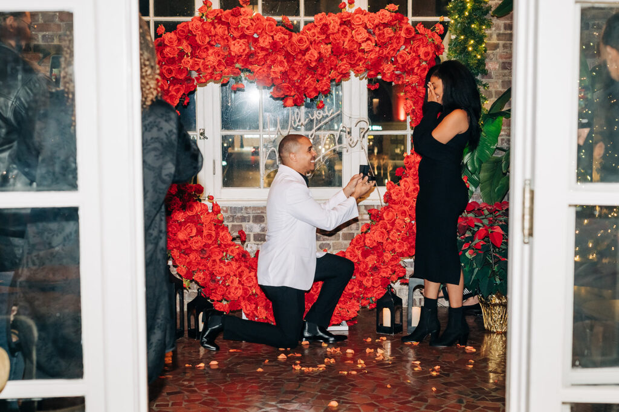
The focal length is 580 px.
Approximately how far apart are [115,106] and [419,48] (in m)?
2.73

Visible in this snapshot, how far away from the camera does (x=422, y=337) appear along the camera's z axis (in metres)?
3.82

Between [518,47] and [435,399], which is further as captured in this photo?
[435,399]

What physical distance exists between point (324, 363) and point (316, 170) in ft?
6.33

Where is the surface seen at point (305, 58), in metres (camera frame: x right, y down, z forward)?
(-0.03, -0.95, 3.76)

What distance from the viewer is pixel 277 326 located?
3.57 metres

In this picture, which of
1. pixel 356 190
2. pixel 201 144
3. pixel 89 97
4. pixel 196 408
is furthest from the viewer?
pixel 201 144

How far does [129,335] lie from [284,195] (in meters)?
2.15

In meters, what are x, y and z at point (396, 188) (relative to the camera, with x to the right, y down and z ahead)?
(0.58, -0.12, 3.89)

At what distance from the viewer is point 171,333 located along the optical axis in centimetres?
199

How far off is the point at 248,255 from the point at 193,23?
1.57 metres

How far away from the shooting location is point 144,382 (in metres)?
1.53

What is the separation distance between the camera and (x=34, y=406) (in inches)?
58.7

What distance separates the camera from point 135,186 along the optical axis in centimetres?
148

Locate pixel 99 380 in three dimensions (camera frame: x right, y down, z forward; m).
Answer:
(-0.54, 0.45, 1.49)

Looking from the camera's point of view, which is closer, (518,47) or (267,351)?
(518,47)

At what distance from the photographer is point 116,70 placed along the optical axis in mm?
1437

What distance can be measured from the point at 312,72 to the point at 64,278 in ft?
8.92

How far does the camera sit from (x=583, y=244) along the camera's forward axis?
4.92 feet

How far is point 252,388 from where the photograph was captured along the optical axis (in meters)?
3.09

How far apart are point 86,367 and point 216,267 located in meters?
2.34

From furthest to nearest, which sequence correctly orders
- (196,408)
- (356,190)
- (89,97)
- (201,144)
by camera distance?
1. (201,144)
2. (356,190)
3. (196,408)
4. (89,97)
